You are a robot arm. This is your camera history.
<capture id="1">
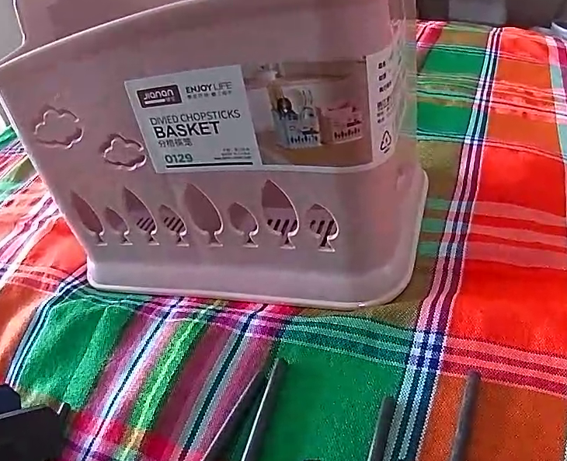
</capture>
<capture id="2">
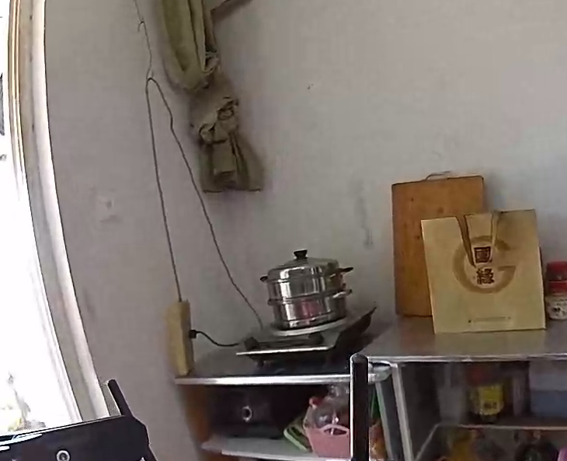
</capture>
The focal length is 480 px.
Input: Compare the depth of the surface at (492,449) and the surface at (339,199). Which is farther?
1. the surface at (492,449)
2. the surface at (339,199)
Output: 2
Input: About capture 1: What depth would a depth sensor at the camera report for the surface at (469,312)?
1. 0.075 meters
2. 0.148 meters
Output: 2
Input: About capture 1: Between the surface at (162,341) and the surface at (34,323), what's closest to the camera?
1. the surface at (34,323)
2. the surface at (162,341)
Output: 2
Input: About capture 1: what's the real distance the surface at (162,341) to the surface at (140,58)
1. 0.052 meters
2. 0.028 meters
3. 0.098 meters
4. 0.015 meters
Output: 3
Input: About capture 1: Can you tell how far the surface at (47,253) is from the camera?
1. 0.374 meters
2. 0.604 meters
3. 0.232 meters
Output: 3
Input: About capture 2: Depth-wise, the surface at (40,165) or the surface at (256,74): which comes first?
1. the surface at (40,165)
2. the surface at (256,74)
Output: 1
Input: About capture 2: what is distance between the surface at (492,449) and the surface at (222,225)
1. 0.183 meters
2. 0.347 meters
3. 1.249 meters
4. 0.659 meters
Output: 3
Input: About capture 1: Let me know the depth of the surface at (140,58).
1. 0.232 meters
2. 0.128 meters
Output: 2
